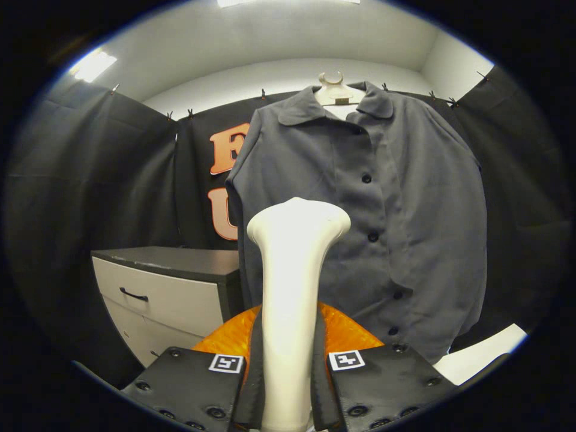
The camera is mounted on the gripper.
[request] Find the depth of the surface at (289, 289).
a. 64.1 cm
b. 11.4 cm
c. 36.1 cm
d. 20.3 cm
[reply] b
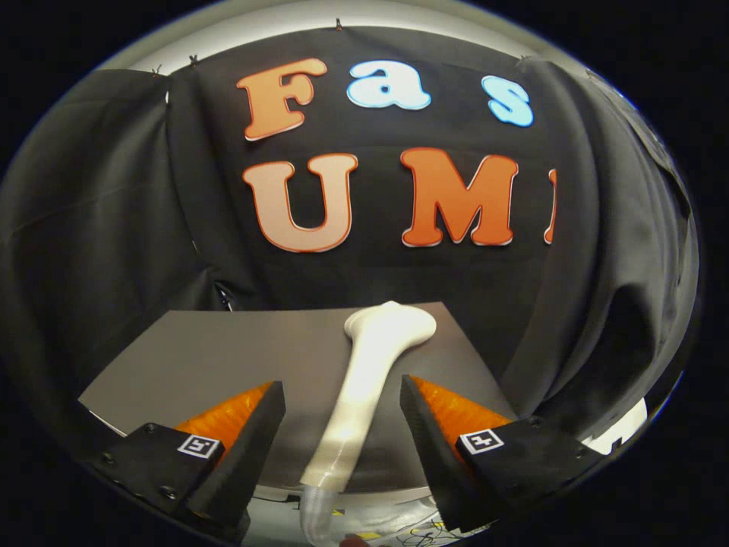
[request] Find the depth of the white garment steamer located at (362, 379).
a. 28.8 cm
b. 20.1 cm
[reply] b
